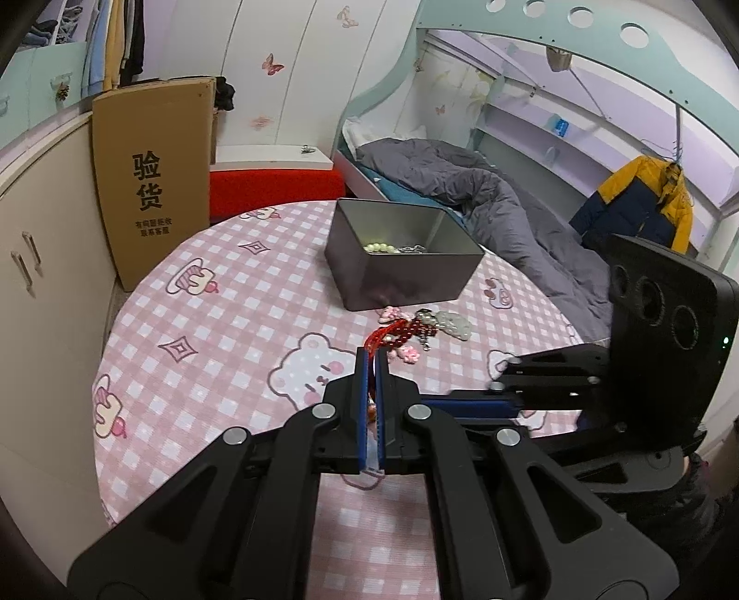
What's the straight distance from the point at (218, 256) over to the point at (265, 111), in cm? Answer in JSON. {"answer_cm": 147.3}
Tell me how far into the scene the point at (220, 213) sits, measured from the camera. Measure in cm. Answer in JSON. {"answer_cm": 126.2}
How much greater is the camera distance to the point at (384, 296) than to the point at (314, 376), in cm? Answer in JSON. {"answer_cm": 6.3}
